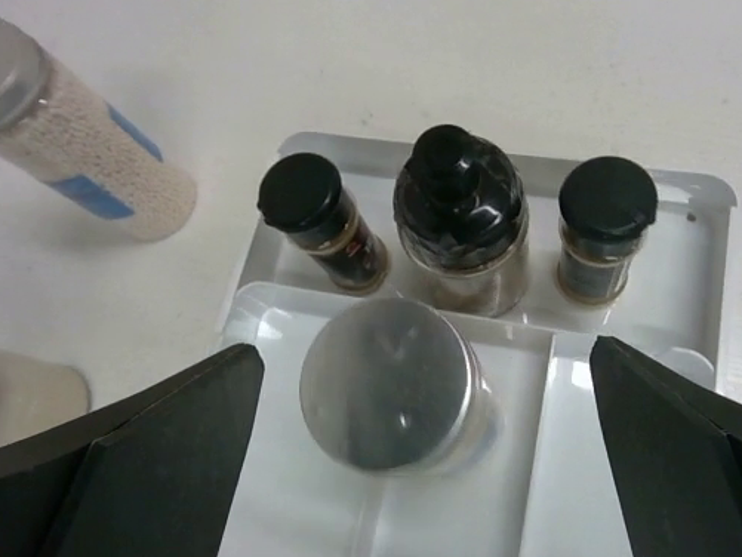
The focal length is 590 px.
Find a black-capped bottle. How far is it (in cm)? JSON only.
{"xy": [459, 203], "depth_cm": 24.4}
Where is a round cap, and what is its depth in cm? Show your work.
Position in the image: (387, 378)
Edges: (354, 465), (419, 302)
Size in the image = sqrt((419 - 354)^2 + (465 - 302)^2) = 175 px
True size: about 5.5 cm
Depth = focal length * true size / size in the image = 590 * 5.5 / 175 = 18.5 cm
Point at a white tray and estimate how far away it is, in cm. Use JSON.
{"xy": [511, 541], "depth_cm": 30.4}
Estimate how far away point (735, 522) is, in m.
0.076
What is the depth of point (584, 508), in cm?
30.3
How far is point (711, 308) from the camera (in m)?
0.322
